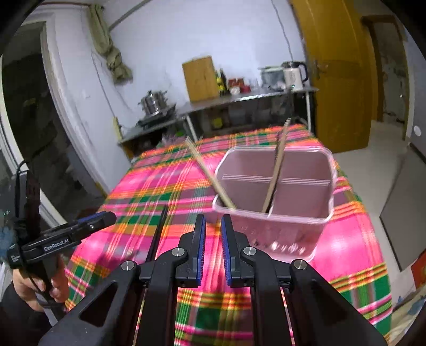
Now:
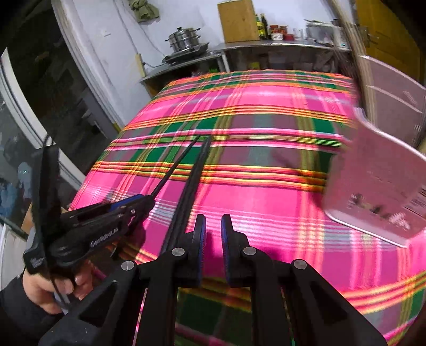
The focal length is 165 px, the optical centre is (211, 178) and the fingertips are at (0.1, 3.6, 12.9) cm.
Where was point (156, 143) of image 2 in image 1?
[133, 211]
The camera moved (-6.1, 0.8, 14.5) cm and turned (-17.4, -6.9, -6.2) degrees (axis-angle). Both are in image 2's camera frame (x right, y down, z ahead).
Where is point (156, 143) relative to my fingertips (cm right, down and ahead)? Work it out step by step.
Same point in image 1: (133, 211)
Lens distortion: too large to triangulate
Depth ≈ 30.2 cm
Right of the camera ≈ -10.6 cm
Down from the camera ≈ -6.9 cm
Offset = (right, down, depth) − fingertips = (-10.6, -6.9, 30.2) − (0.1, 3.6, 12.9) = (-10.7, -10.5, 17.3) cm
Between the fingers? no
